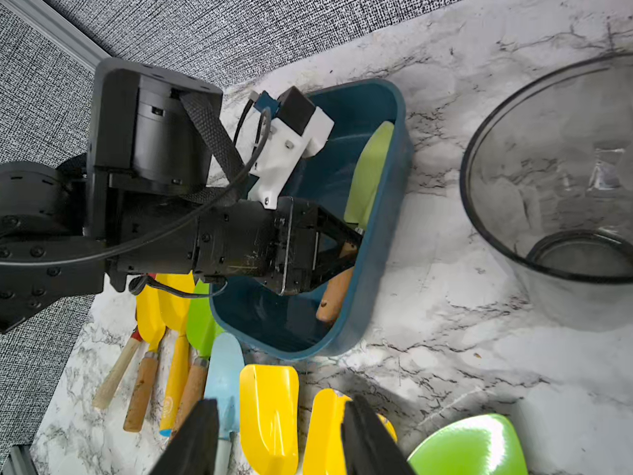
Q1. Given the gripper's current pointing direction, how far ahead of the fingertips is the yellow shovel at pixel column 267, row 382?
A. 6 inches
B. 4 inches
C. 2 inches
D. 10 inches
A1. A

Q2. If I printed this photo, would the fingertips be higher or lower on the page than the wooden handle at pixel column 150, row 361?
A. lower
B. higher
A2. A

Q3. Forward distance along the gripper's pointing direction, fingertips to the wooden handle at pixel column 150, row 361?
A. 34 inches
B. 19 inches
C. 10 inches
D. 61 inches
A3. C

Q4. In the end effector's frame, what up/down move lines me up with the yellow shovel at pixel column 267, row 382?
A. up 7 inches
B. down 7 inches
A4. B

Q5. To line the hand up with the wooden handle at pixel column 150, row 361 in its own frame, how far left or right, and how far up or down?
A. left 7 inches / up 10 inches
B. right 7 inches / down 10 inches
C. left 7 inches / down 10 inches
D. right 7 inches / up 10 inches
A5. C

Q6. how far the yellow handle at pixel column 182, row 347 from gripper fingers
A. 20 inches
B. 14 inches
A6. B

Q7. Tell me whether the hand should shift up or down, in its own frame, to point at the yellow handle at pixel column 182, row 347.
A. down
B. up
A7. A

